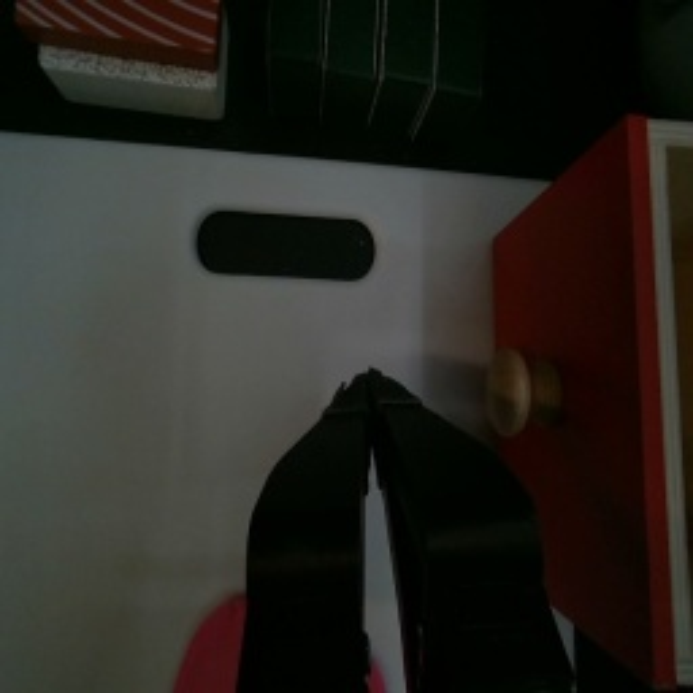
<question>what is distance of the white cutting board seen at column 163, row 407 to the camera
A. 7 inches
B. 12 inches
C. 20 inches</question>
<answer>A. 7 inches</answer>
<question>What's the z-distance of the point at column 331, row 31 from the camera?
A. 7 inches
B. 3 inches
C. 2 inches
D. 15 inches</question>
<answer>A. 7 inches</answer>
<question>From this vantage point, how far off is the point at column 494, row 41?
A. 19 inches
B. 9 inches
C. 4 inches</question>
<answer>B. 9 inches</answer>
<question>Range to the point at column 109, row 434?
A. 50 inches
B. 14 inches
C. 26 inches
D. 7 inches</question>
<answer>D. 7 inches</answer>
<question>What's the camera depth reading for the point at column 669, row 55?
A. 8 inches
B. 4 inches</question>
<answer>A. 8 inches</answer>
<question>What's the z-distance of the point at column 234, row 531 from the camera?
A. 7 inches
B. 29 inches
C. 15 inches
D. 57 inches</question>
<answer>A. 7 inches</answer>
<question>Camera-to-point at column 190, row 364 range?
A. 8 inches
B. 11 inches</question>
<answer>A. 8 inches</answer>
